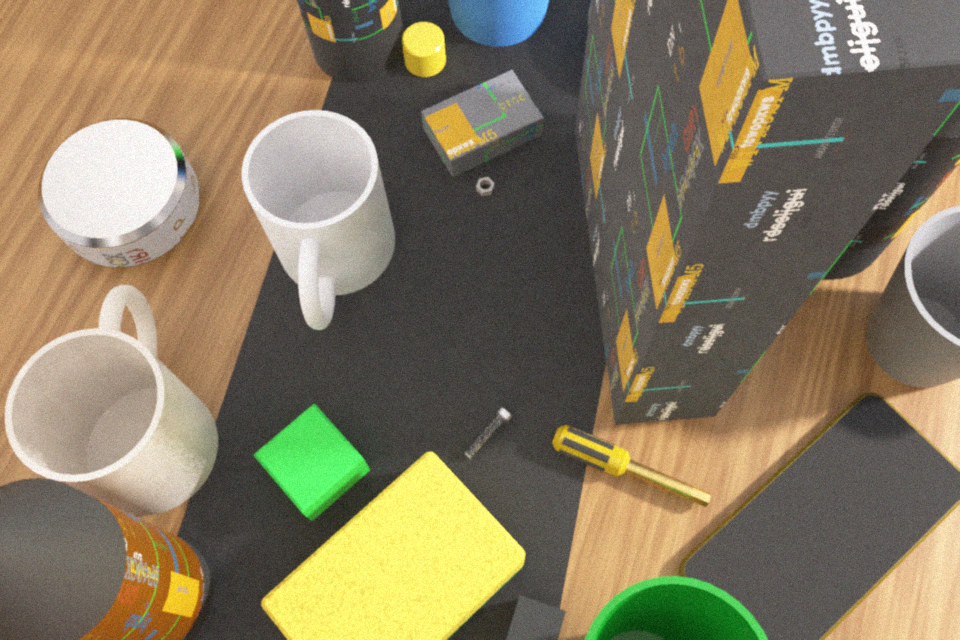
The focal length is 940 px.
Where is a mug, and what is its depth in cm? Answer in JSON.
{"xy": [315, 188], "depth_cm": 55.6}
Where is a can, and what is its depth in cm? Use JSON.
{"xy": [119, 192], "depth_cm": 53.2}
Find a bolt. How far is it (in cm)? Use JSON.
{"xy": [488, 432], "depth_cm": 50.6}
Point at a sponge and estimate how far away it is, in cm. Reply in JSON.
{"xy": [400, 566], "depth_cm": 45.0}
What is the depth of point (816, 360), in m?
0.523
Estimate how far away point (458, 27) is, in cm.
60.8
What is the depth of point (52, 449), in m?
0.465
